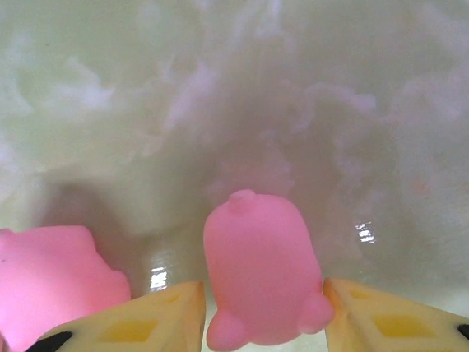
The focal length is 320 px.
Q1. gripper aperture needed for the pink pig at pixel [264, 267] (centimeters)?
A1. 2.8 cm

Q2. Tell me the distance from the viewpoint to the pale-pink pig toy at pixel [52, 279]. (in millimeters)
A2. 82 mm

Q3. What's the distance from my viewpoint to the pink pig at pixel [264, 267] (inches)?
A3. 3.2 in

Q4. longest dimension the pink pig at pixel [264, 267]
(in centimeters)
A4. 4.0 cm

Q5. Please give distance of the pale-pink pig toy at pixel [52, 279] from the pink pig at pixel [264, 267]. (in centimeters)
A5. 5.5 cm

